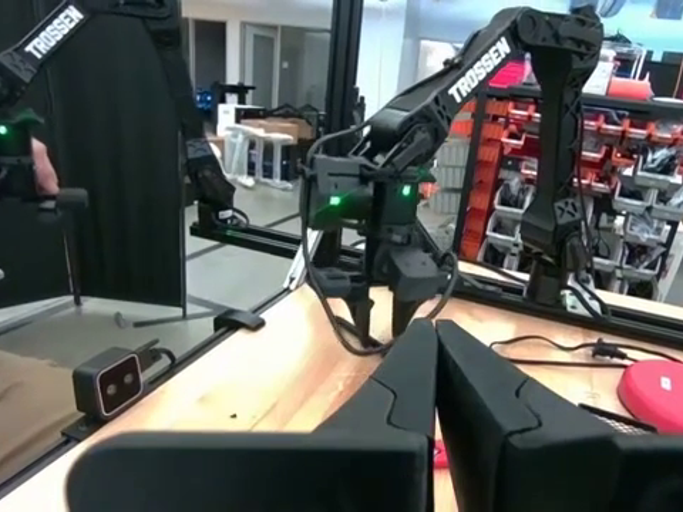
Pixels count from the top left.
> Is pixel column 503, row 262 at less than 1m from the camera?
No
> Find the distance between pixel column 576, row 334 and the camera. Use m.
About 0.611m
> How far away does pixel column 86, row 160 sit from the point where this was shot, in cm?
About 204.0cm
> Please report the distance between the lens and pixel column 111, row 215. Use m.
About 2.118m
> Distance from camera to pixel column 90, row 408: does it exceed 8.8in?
Yes
